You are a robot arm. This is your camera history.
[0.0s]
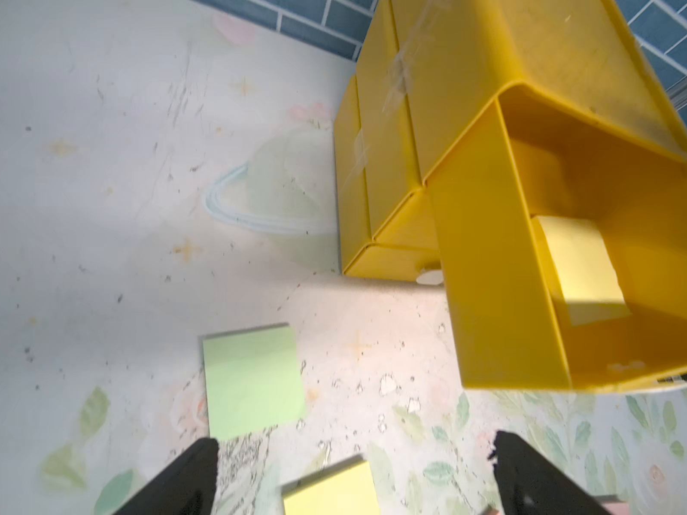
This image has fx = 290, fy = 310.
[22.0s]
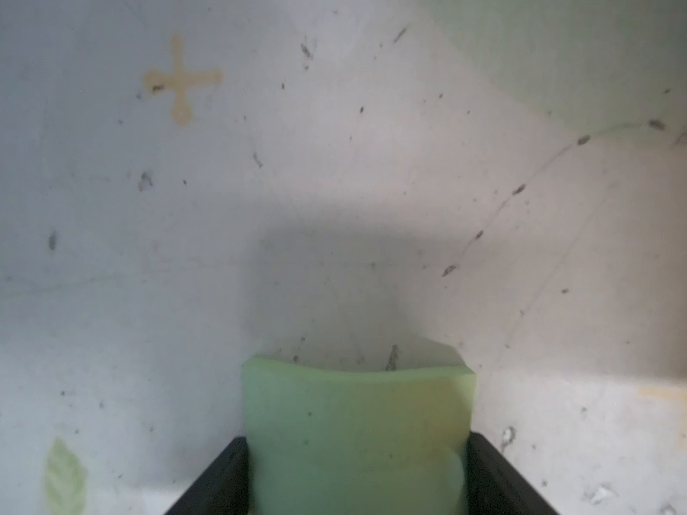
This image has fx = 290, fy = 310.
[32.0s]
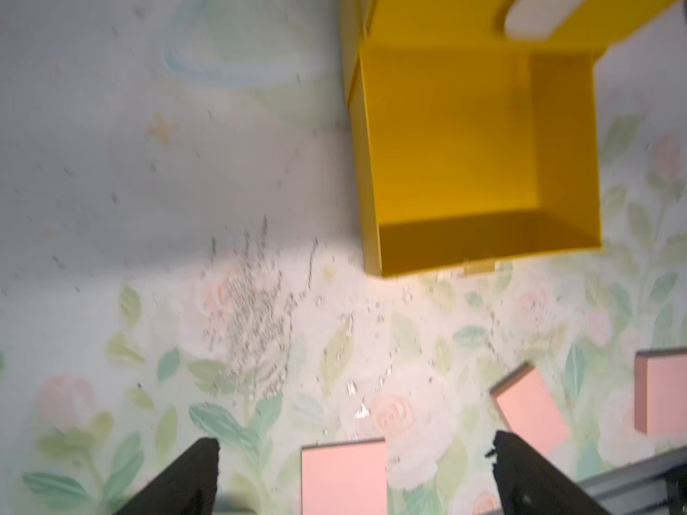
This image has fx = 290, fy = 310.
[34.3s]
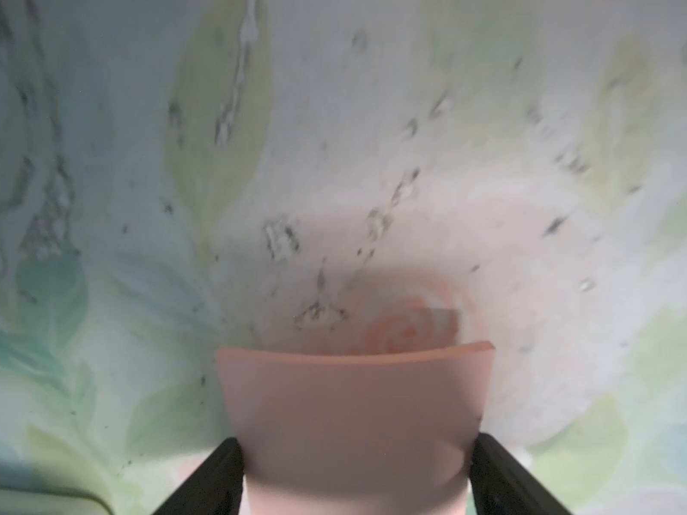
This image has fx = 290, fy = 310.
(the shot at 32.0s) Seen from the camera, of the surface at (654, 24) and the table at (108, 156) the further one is the surface at (654, 24).
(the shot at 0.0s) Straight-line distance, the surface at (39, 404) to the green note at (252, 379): 14 centimeters.
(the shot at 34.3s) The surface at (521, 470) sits 7 centimeters from the camera.
